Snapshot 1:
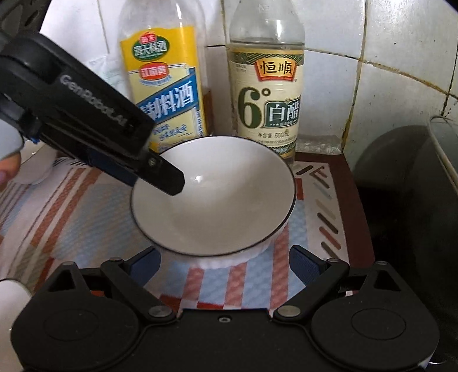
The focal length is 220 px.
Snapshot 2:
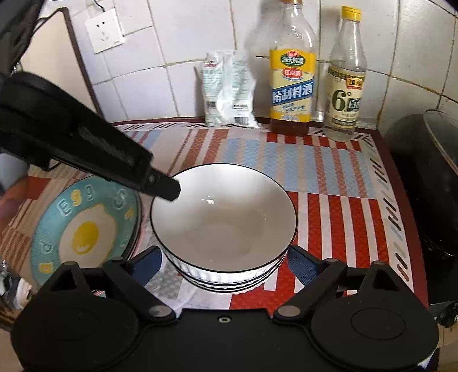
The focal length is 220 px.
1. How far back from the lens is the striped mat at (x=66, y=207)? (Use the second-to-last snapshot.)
219 mm
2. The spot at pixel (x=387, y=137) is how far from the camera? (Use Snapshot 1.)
231 mm
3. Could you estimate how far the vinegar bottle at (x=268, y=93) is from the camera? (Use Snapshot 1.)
162 mm
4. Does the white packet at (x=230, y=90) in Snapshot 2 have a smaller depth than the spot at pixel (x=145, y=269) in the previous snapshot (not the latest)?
No
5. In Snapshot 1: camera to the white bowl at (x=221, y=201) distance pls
166 mm
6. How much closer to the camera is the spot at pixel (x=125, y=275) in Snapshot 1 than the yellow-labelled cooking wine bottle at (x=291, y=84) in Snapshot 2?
237 mm
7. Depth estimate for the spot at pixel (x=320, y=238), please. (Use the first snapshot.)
179 mm
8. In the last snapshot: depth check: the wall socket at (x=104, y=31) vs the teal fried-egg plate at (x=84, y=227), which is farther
The wall socket
